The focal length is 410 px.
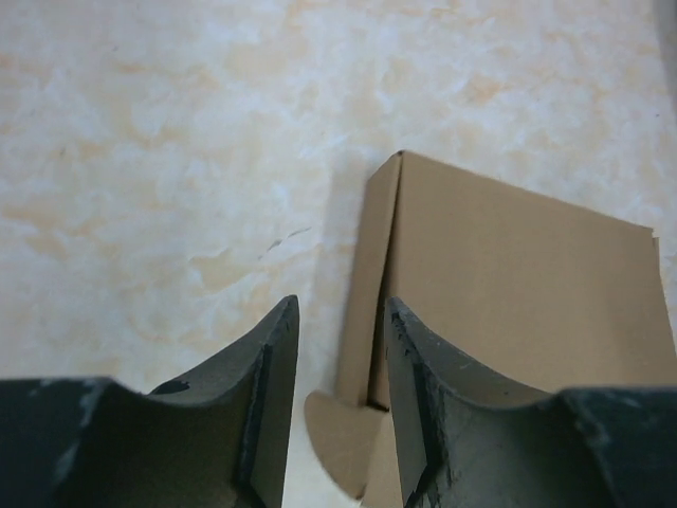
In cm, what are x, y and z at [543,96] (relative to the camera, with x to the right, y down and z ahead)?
(21.5, -17.0, 44.1)

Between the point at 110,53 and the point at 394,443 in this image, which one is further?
the point at 110,53

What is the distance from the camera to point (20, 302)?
26.4 centimetres

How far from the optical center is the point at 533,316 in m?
0.307

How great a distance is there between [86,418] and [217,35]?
0.374m

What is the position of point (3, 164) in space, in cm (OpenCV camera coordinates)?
(-23.0, -6.1, 27.6)

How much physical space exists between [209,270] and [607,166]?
43.1 centimetres

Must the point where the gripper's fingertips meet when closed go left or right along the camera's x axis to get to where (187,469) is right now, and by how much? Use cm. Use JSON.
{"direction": "left", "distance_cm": 2.1}

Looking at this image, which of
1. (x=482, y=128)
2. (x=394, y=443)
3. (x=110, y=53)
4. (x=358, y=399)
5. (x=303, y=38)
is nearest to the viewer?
(x=394, y=443)

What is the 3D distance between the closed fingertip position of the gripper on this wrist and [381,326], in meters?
0.126

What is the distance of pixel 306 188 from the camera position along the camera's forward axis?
0.339 meters

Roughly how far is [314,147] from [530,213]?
0.599 feet

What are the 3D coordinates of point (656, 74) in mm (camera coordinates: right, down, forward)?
(388, -224, 508)

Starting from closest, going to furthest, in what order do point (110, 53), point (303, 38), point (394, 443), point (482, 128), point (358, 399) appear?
point (394, 443)
point (358, 399)
point (110, 53)
point (303, 38)
point (482, 128)

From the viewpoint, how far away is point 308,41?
1.199 ft

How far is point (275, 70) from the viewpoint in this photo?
350 millimetres

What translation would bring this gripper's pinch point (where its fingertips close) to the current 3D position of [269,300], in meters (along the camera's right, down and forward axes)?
(-0.057, 0.015, 0.164)

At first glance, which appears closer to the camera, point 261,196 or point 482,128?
point 261,196

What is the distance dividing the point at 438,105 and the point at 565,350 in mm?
245

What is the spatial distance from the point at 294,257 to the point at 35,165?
19.0 centimetres

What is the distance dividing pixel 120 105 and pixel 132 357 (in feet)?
0.607

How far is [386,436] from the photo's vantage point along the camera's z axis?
230mm

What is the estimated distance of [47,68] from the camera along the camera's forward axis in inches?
11.64

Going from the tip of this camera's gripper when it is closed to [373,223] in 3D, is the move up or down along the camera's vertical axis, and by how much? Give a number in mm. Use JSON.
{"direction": "up", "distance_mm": 42}

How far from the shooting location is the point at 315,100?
35.7cm

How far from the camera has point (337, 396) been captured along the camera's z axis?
0.996 ft
